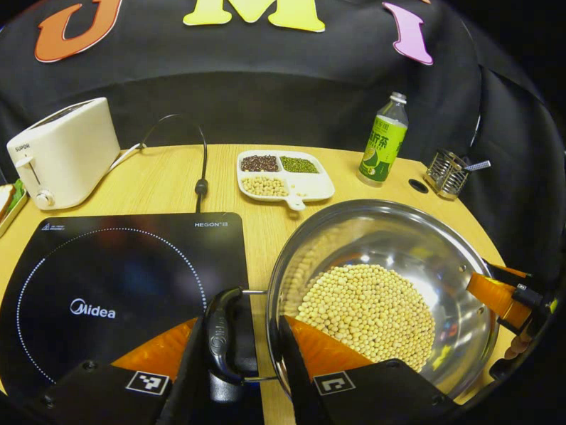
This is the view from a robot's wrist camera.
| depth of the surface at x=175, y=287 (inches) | 6.5 |
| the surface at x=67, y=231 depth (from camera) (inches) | 6.7 |
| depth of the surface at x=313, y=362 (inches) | 3.3 |
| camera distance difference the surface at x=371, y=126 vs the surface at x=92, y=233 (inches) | 15.3 |
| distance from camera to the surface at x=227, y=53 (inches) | 16.1 |
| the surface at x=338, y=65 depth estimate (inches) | 18.4 |
